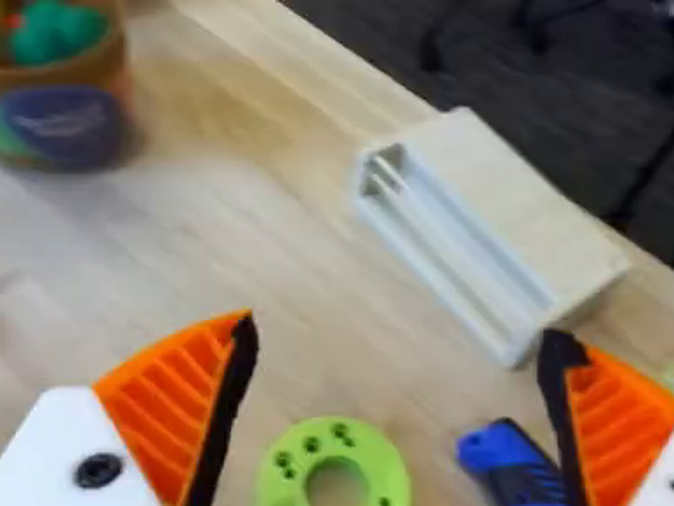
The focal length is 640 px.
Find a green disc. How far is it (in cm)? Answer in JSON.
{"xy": [329, 440], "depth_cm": 37.4}
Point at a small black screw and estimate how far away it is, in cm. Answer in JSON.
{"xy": [101, 468], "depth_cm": 12.9}
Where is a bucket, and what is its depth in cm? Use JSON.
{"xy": [39, 113], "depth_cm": 40.5}
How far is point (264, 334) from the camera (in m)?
0.426
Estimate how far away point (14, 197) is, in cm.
44.7
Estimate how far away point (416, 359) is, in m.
0.438
